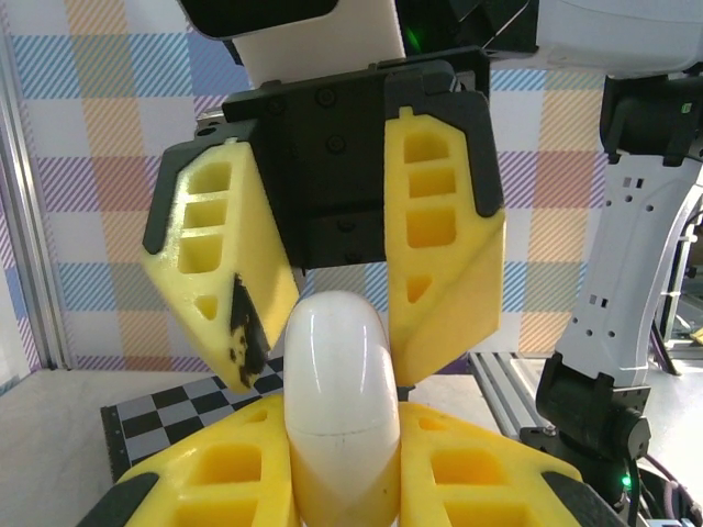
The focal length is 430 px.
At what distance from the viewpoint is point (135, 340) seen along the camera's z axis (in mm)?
769

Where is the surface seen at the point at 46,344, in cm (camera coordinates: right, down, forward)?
(-52.1, 13.8, 74.5)

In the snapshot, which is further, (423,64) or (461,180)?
(423,64)

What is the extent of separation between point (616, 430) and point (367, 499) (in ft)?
1.286

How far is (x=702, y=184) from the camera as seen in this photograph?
337mm

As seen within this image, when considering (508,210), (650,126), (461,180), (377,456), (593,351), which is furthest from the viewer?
(508,210)

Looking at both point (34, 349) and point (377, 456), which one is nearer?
point (377, 456)

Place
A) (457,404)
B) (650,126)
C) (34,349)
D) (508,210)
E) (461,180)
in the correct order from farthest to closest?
1. (34,349)
2. (508,210)
3. (457,404)
4. (650,126)
5. (461,180)

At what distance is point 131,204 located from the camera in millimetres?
703

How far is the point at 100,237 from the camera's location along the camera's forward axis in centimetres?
72.0

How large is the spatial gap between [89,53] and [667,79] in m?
0.730

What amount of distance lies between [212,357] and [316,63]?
9.9cm

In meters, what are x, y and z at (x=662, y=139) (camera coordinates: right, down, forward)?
(0.254, -0.100, 0.341)

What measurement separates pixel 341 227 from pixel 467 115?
6.6 cm

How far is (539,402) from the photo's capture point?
1.368 feet

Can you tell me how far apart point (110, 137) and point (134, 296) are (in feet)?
0.873

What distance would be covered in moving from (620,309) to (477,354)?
393 mm

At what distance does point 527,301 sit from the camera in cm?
72.1

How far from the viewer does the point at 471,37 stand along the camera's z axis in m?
0.200

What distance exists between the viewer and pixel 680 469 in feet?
1.559

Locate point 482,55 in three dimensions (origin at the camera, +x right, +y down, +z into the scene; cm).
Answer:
(4.3, -6.5, 13.4)

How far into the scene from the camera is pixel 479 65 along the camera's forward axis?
134mm

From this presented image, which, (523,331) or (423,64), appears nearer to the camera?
(423,64)
